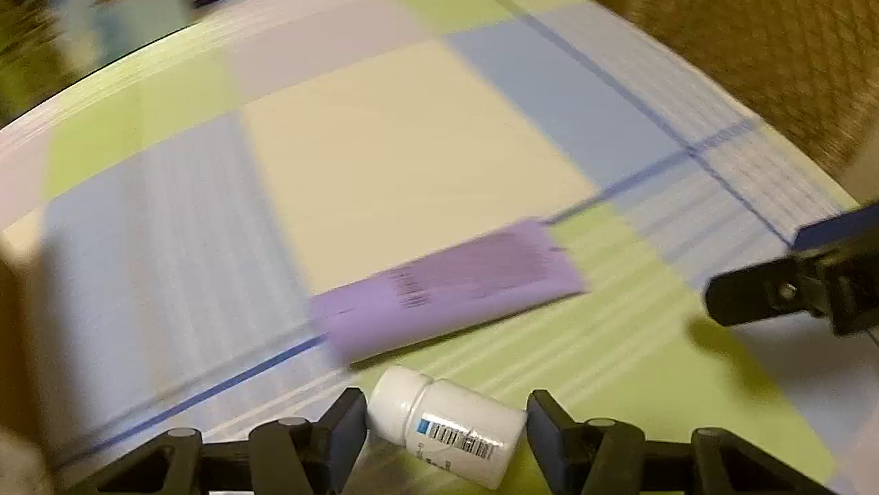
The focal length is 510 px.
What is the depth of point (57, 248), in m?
0.22
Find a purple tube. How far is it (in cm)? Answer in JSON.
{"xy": [512, 270], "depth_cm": 20.2}
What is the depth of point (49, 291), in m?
0.20
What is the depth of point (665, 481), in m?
0.09
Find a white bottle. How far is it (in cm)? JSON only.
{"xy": [459, 429], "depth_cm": 13.9}
